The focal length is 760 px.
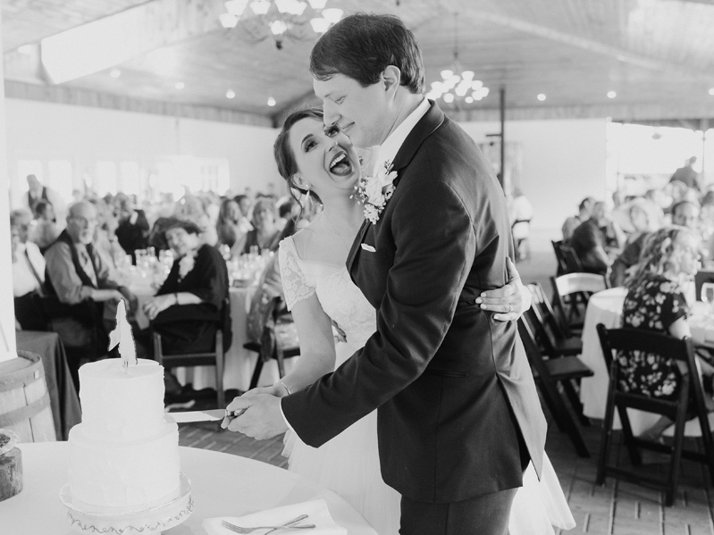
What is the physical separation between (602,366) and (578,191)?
650 inches

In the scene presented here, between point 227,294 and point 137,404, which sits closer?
point 137,404

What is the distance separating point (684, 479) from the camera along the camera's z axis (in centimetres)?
388

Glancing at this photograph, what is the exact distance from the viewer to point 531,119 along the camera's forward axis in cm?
2026

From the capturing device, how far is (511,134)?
2042 cm

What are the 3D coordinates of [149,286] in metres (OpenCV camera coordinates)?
(-1.58, 0.14, 5.74)

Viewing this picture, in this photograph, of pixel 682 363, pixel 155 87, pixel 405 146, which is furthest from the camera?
pixel 155 87

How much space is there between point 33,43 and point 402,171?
11.5 m

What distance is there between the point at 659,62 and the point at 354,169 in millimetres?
15004

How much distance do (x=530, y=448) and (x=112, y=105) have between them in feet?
50.6

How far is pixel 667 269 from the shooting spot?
388 cm

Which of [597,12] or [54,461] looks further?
[597,12]

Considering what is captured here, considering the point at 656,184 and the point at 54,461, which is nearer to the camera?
the point at 54,461

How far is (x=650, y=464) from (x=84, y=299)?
365 centimetres

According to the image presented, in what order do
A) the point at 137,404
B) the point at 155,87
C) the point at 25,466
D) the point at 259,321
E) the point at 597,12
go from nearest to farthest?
1. the point at 137,404
2. the point at 25,466
3. the point at 259,321
4. the point at 597,12
5. the point at 155,87

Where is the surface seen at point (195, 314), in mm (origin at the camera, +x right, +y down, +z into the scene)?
(-1023, 299, 4774)

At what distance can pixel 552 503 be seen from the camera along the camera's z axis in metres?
2.02

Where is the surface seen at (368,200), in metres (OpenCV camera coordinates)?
(0.02, -0.13, 1.42)

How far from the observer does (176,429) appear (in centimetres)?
123

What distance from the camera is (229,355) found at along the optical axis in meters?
5.27

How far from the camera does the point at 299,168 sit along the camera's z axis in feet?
6.65

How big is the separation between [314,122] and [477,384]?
0.87 metres

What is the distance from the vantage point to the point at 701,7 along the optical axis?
963 cm
